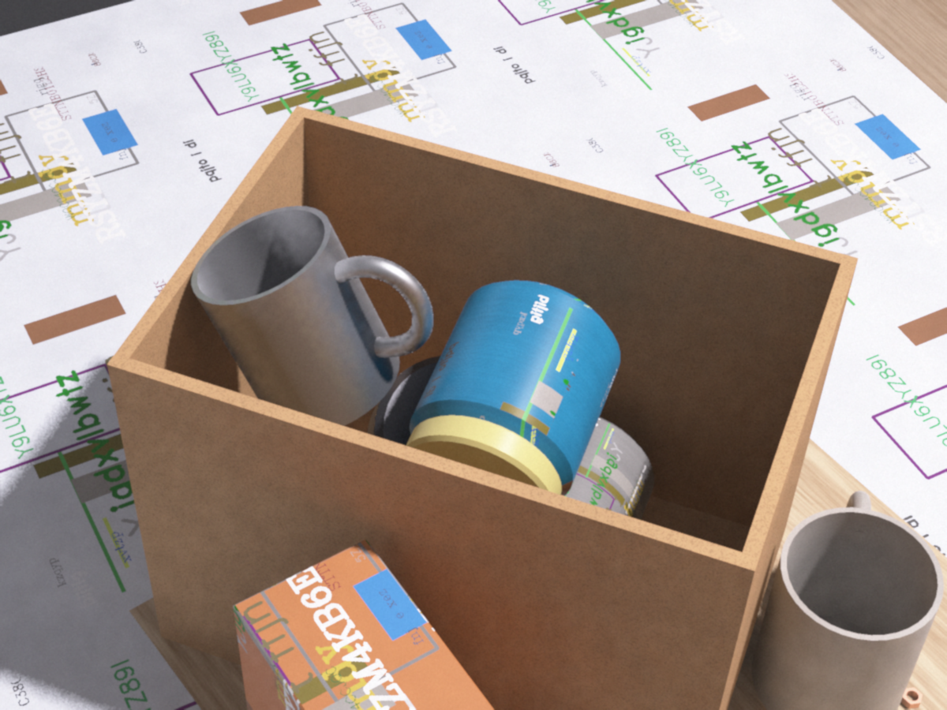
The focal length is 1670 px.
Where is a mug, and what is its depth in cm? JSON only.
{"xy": [308, 316], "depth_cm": 76.7}
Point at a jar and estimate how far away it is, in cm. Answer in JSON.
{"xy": [519, 385], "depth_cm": 77.1}
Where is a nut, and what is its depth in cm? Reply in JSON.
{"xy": [913, 693], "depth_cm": 89.8}
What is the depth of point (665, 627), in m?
0.73
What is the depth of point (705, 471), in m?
0.95
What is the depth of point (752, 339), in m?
0.87
